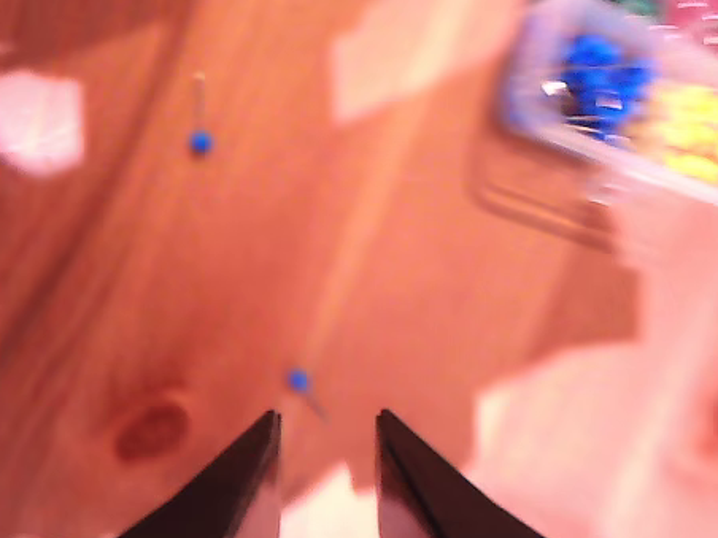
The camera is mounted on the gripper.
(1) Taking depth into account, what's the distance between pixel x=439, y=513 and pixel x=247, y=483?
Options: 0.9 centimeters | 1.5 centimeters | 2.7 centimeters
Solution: 2.7 centimeters
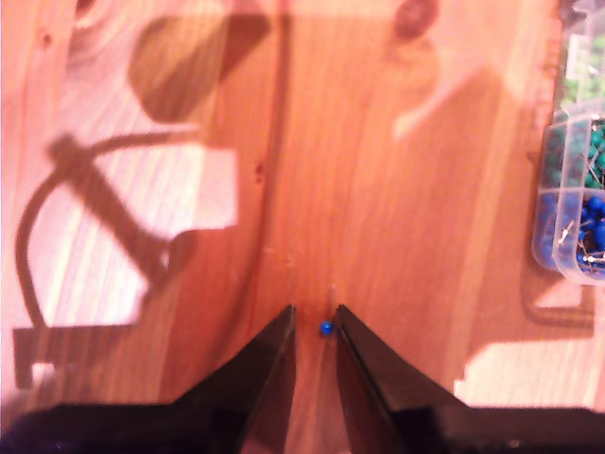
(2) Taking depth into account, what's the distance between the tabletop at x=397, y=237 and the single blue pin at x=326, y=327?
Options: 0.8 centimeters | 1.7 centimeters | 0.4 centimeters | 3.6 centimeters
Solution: 3.6 centimeters
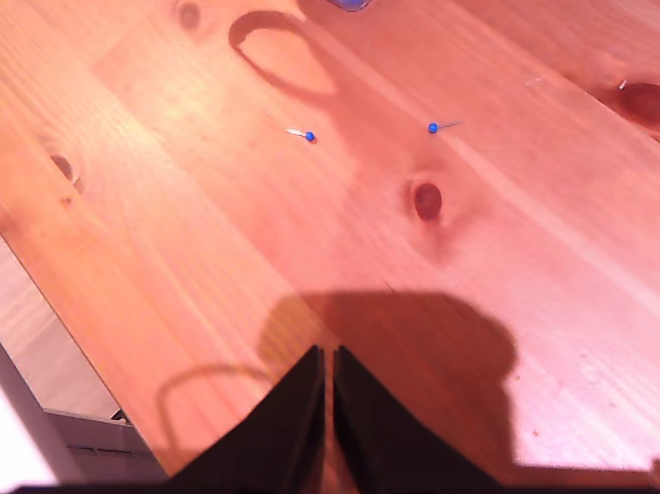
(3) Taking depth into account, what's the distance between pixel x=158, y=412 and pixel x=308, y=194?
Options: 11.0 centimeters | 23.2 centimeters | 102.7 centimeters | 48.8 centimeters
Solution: 11.0 centimeters
